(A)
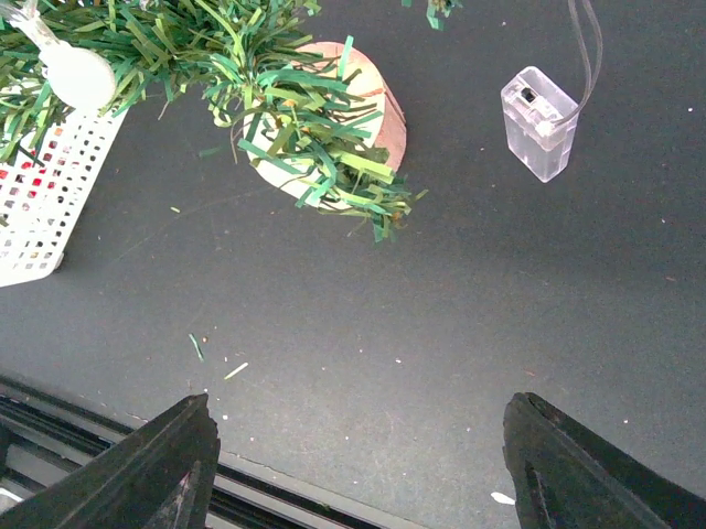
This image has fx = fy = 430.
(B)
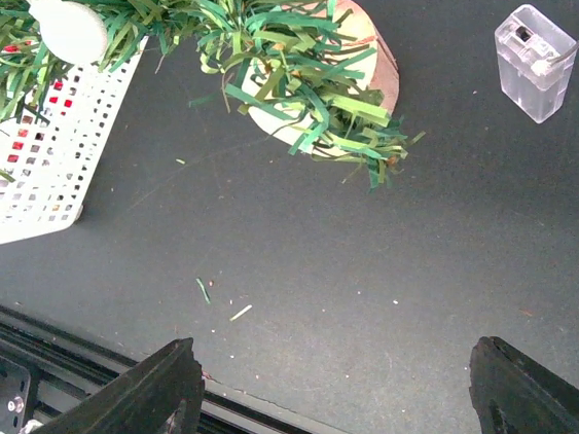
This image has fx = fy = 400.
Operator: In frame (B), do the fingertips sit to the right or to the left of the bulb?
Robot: Right.
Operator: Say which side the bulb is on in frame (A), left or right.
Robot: Left.
